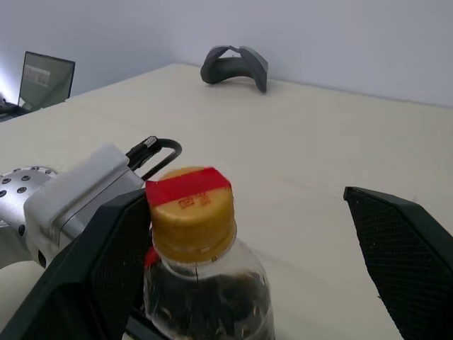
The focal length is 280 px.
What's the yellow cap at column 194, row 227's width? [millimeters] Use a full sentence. Side to side, the width of the yellow cap at column 194, row 227 is about 28 millimeters.
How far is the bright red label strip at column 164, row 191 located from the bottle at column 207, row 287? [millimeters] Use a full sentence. The Euclidean distance from the bright red label strip at column 164, row 191 to the bottle at column 207, row 287 measures 39 millimeters.
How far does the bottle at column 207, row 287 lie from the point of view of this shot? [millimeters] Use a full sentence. The bottle at column 207, row 287 appears at a camera distance of 103 millimeters.
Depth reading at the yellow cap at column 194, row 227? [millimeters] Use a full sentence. The yellow cap at column 194, row 227 sits 87 millimeters from the camera.
